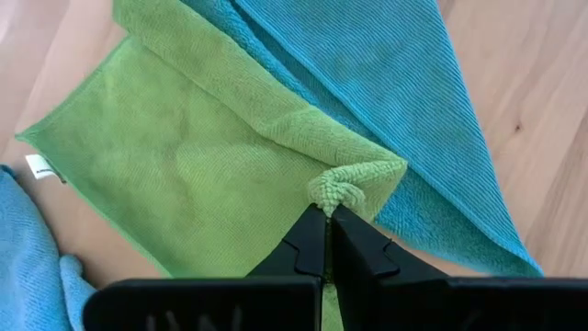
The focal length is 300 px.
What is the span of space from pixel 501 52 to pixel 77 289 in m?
0.326

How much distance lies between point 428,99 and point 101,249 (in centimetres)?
25.8

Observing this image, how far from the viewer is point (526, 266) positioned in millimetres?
169

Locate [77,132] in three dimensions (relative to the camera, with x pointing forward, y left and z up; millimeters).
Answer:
(228, 170, 28)

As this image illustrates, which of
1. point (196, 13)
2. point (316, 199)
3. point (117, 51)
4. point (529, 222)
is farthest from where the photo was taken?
point (117, 51)

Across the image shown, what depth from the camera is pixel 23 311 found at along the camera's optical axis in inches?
8.36

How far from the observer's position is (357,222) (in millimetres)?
86

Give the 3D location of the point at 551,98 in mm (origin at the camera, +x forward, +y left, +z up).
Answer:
(179, -155, 43)

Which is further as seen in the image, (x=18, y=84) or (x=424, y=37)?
(x=18, y=84)

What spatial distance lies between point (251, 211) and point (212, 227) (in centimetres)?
3.1

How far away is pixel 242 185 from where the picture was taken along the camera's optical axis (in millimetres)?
200

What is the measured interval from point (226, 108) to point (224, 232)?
0.279 ft

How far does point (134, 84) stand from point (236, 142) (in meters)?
0.093

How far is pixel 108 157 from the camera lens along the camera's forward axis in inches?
8.75

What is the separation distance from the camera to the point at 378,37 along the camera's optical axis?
0.192m

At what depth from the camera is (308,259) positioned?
2.55 inches

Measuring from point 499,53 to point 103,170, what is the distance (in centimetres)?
28.6

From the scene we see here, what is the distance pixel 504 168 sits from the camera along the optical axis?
0.181 meters

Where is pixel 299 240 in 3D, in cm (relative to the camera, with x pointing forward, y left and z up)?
(7.4, -0.1, -1.8)

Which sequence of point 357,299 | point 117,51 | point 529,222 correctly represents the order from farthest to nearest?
1. point 117,51
2. point 529,222
3. point 357,299

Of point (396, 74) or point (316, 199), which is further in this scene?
point (396, 74)

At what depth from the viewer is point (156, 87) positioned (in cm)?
21.7

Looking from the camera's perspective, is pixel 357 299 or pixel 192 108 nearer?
pixel 357 299
